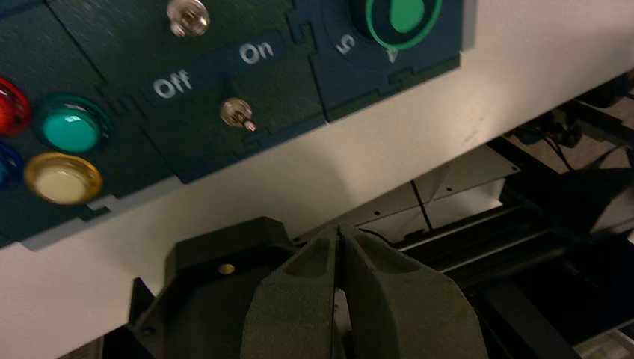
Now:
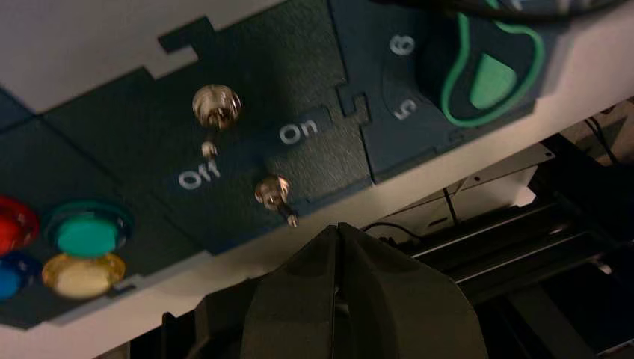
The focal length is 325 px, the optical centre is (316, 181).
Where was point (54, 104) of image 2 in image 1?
out of view
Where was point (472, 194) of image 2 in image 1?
[446, 206]
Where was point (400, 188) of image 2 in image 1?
[369, 176]
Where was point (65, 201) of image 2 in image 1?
[56, 94]
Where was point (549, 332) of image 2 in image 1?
[522, 320]
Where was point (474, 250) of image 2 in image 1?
[447, 249]
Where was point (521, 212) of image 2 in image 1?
[491, 214]
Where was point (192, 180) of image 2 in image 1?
[166, 89]
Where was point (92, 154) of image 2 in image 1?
[84, 48]
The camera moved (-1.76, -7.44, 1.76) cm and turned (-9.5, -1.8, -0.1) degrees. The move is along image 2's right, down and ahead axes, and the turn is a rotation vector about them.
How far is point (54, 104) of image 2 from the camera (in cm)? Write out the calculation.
Match in image 1: out of view, so can't triangulate
Depth ~ 10.5 cm
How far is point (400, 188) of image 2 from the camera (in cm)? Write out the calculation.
Match in image 1: (369, 176)
Lens distortion: small
Corrected for the turn = (369, 176) rotated by (9.5, 1.8, 0.1) degrees = (381, 121)
Shift in y = 121 - 188 = -67 px
Pixels from centre = 121 - 181 = -60 px
Depth = (focal length * move down - pixels from centre * move ahead) / shift = (325 * (-7.44) - (-60) * 1.76) / (-67) = (-2418 - (-105.6)) / (-67) = -2312.4 / (-67) = 34.5 cm
